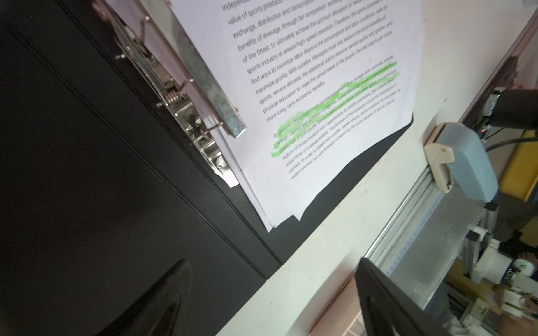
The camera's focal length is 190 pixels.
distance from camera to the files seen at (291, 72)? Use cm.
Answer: 13.6 centimeters
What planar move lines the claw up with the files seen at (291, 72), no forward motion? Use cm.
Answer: right: 1.7 centimeters, up: 8.3 centimeters
